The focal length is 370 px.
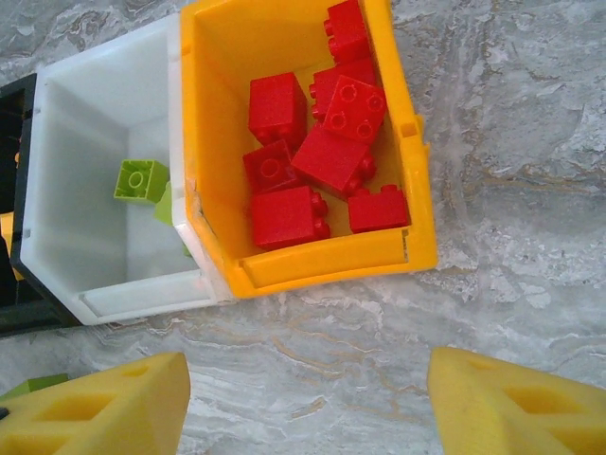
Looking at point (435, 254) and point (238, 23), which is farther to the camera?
point (238, 23)

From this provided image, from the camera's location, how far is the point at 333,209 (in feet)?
0.811

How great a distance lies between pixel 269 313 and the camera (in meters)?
0.252

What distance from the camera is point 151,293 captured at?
0.236m

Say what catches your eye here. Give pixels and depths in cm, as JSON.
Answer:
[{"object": "white bin", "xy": [104, 114], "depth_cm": 30.1}]

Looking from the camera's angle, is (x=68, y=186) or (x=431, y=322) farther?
(x=68, y=186)

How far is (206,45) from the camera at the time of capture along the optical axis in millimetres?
232

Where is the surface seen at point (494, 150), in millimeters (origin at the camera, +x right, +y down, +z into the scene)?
(119, -48, 229)

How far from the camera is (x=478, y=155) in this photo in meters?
0.231

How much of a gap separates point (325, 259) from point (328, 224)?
0.046m

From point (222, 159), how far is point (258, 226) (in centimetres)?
4.6

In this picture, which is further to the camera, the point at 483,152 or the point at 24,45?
the point at 24,45

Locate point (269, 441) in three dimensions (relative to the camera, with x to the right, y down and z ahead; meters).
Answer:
(-0.022, 0.135, 0.233)

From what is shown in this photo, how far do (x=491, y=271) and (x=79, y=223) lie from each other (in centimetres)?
27.4

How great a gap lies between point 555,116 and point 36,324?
37.8cm

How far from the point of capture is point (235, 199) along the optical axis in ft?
0.750

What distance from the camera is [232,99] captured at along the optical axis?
255 mm

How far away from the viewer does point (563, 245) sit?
0.675ft
